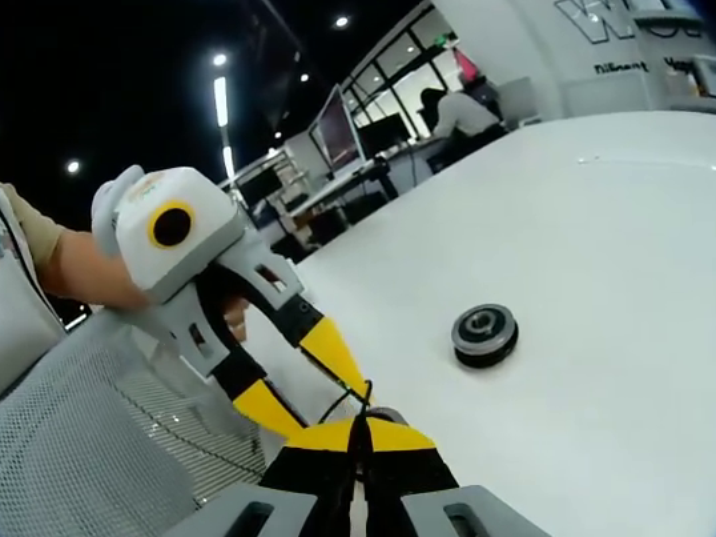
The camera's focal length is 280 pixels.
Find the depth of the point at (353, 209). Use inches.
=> 109 inches
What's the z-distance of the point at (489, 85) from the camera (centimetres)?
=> 182 centimetres
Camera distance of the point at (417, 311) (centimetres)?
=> 24 centimetres
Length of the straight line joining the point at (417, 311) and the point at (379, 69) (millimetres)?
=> 4164 millimetres
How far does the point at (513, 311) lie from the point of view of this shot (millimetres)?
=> 180 millimetres
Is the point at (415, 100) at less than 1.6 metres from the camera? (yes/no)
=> no
